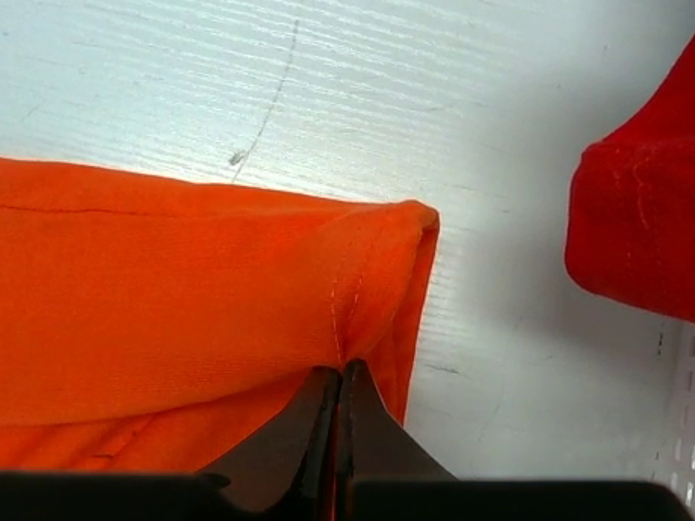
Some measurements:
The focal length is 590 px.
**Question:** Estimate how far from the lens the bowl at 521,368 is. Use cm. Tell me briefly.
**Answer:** I can't find the bowl in this picture.

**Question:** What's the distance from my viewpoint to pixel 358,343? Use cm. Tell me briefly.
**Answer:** Approximately 16.8 centimetres.

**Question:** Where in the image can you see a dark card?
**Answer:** No dark card in view, so I can't say.

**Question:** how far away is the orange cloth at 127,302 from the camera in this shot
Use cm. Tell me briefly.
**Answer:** That's 17.3 centimetres.

